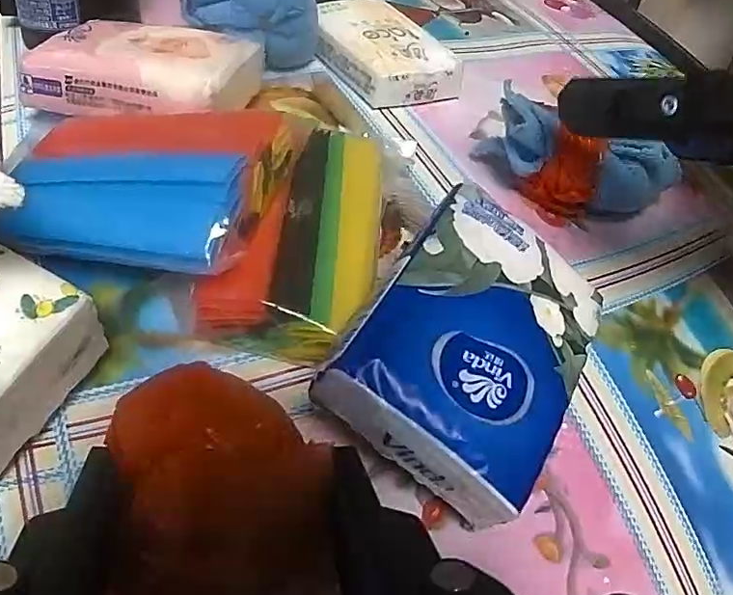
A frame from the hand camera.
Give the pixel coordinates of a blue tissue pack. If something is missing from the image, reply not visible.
<457, 361>
